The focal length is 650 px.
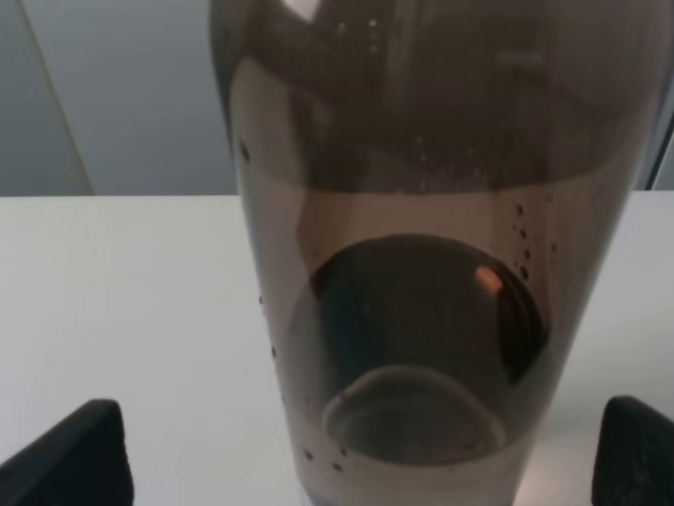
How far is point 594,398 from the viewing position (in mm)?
260

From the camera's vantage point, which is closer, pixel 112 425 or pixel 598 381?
pixel 112 425

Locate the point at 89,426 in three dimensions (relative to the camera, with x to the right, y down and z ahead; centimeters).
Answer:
(-3.9, 2.7, 10.4)

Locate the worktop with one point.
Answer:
(125,297)

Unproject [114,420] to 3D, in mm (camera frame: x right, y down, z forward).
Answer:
(-38, 29, 113)

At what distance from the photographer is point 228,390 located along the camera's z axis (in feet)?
0.87

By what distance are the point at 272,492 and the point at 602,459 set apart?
0.476ft

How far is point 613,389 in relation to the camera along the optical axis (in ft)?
0.86

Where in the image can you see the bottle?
(421, 265)

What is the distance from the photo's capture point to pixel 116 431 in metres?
0.11

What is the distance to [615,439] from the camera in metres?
0.11

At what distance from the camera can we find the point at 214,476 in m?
0.24

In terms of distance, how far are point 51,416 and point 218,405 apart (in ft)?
0.22

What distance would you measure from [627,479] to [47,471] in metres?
0.09

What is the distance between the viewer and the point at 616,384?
26.4cm

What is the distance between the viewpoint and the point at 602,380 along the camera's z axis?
0.871 ft

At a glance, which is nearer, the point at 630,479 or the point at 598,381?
the point at 630,479
